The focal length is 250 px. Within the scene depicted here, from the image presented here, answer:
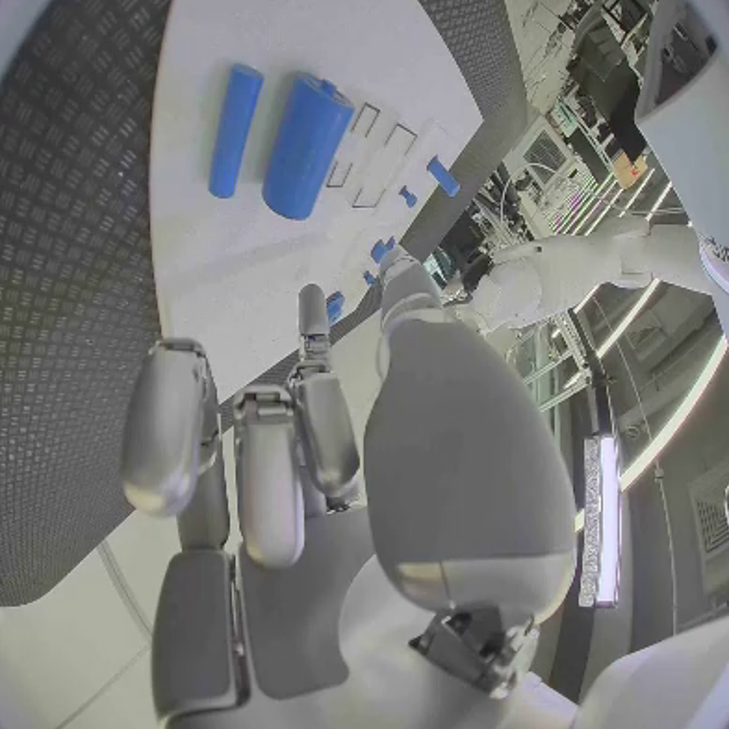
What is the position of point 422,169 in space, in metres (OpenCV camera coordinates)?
(0.070, -0.190, 0.265)

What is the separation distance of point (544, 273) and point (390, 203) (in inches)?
11.09

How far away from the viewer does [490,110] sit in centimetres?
26.5

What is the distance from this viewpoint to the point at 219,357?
0.240 metres

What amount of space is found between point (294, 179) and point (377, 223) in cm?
19.8

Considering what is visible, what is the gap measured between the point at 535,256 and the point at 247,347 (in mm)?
454

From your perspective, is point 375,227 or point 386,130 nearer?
point 386,130

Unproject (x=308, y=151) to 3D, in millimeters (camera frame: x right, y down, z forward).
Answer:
(-28, -84, 104)

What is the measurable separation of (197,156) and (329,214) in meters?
0.134

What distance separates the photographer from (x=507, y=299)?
35.5 cm

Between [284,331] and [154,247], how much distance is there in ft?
0.752

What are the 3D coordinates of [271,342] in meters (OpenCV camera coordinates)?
(-0.125, -0.024, 0.323)

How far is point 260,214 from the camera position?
150mm

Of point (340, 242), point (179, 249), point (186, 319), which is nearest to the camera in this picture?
point (179, 249)

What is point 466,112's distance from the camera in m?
0.228

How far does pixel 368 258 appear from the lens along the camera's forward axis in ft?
1.199

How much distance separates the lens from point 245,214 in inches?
5.49

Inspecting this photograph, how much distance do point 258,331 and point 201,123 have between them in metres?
0.209

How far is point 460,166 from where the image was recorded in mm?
362

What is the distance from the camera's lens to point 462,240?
1720 millimetres

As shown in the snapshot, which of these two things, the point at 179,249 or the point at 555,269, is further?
the point at 555,269

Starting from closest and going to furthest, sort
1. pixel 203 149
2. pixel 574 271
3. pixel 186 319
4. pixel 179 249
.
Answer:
pixel 203 149, pixel 179 249, pixel 186 319, pixel 574 271

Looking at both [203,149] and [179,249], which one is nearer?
[203,149]
